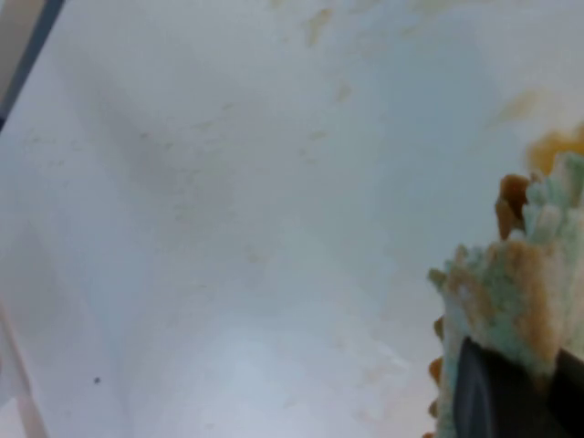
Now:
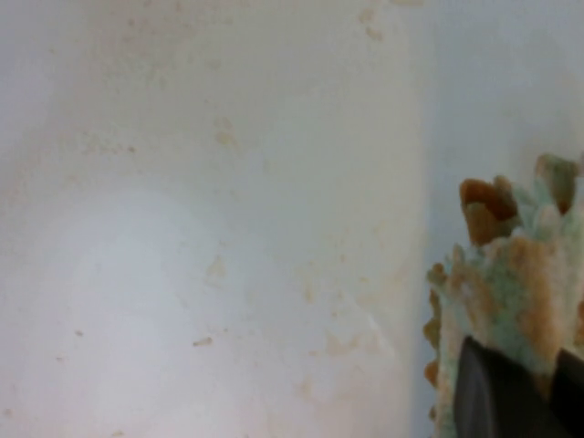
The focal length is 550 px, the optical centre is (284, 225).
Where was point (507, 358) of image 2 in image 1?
on the gripper
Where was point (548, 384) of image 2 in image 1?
on the gripper
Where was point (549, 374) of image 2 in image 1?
on the gripper
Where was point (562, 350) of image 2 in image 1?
on the gripper
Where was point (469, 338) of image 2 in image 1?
on the gripper
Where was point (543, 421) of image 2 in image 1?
on the gripper
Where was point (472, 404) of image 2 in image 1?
on the gripper
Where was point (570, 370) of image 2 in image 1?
on the gripper
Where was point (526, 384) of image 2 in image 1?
on the gripper
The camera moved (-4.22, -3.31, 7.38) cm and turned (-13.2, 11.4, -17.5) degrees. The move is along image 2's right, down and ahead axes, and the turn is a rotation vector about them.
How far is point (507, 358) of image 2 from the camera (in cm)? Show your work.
In image 1: it moves with the camera, so can't triangulate
Depth by eye ≈ 10.2 cm
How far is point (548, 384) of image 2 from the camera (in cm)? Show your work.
In image 1: it moves with the camera, so can't triangulate
Depth by eye ≈ 9.8 cm
